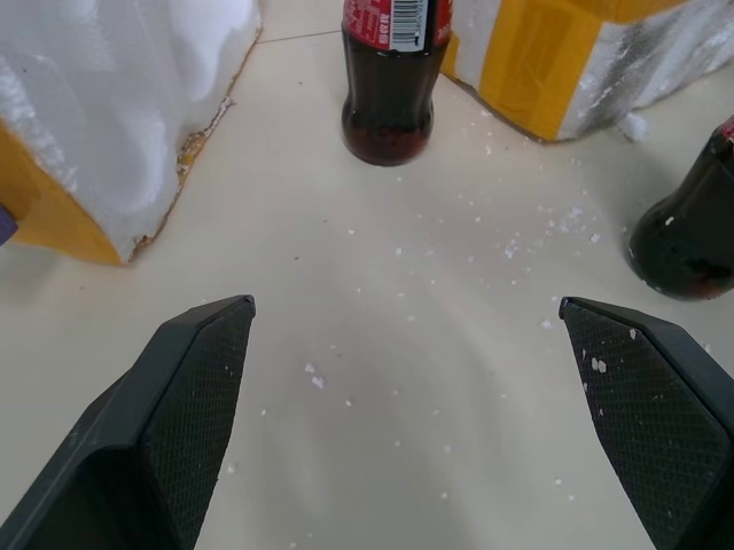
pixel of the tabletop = x=379, y=343
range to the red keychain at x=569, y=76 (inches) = red keychain not visible
